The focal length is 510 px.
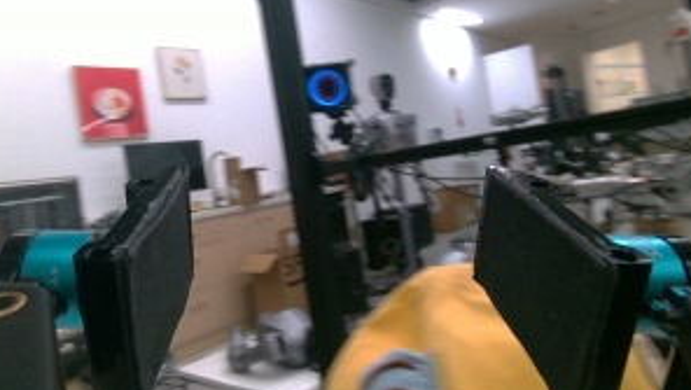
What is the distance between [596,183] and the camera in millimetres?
1893

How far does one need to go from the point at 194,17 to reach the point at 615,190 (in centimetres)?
339.9

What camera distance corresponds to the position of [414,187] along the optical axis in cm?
447.8

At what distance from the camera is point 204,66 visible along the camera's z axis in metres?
4.060

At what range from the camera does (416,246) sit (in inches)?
170.45

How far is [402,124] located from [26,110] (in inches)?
98.16

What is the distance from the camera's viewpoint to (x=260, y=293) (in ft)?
10.635

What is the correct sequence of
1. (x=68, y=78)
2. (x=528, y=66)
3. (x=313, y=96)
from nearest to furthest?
(x=313, y=96), (x=68, y=78), (x=528, y=66)

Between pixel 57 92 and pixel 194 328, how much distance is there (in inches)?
69.02

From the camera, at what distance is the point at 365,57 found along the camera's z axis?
18.332 feet

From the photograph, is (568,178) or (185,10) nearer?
(568,178)

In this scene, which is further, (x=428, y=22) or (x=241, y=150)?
(x=428, y=22)

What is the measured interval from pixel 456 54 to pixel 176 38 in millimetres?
3844

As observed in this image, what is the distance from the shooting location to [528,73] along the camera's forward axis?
20.236ft

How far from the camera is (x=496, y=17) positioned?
6480 millimetres

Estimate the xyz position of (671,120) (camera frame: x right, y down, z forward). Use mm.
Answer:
(590, -138, 991)

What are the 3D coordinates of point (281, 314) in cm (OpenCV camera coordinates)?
(-34.6, 62.9, 268.1)

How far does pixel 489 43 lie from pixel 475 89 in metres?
0.639

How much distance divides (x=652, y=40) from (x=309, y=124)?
5.625m

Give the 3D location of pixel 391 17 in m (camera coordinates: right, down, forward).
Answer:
(0.534, -2.144, 6.149)

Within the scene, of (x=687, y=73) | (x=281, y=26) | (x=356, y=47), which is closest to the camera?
(x=281, y=26)

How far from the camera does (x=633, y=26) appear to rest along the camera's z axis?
229.69 inches

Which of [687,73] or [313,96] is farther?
[687,73]
